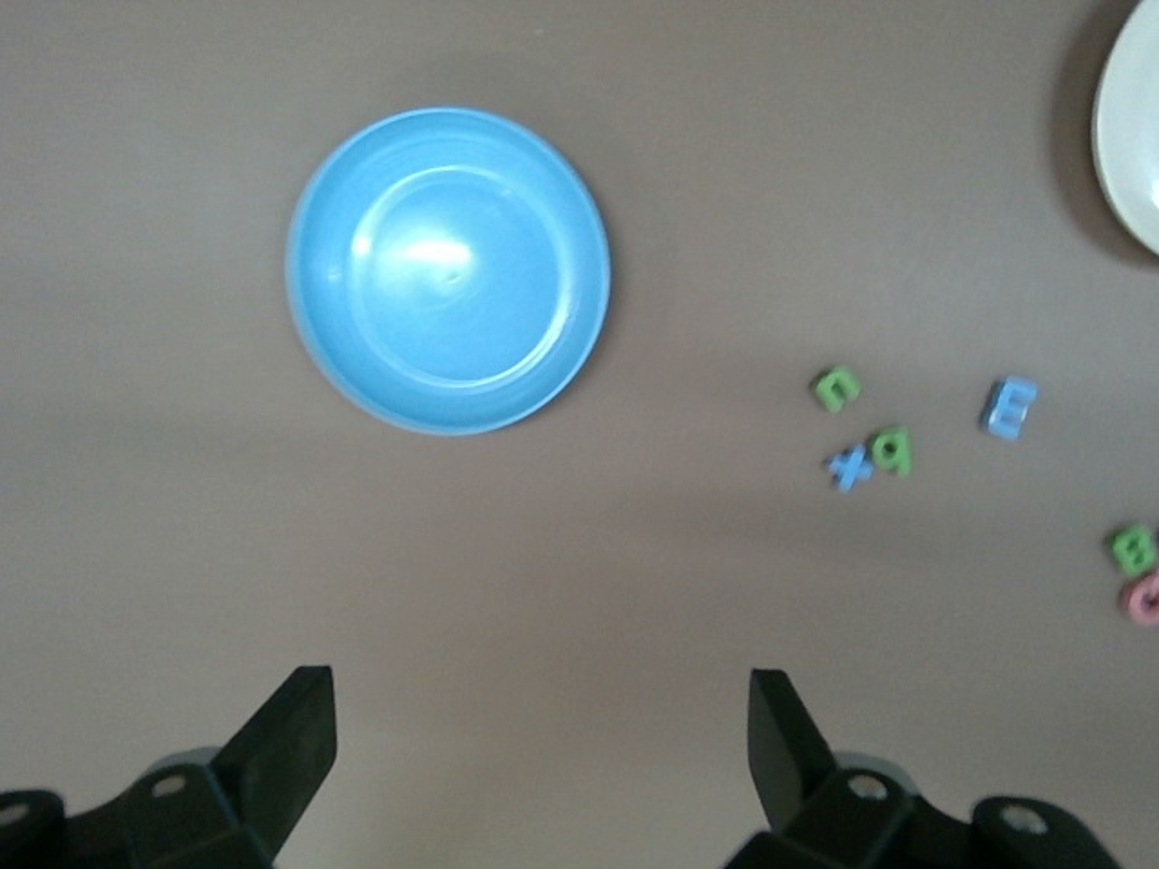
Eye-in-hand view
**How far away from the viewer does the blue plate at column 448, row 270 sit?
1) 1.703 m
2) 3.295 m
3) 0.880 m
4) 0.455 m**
4

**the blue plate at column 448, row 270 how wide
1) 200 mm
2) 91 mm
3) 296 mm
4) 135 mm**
1

